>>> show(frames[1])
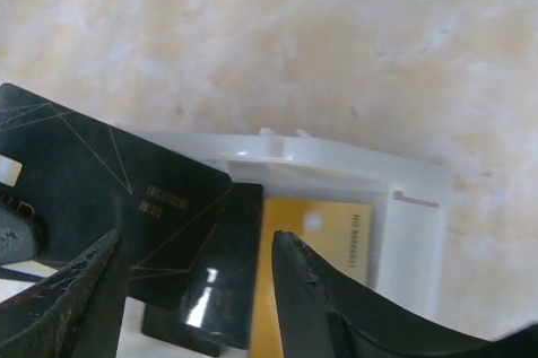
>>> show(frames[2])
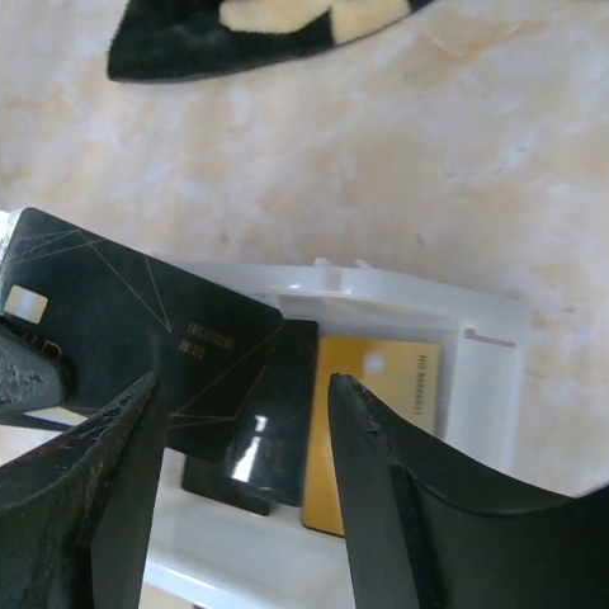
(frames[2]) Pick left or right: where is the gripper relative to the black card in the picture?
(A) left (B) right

B

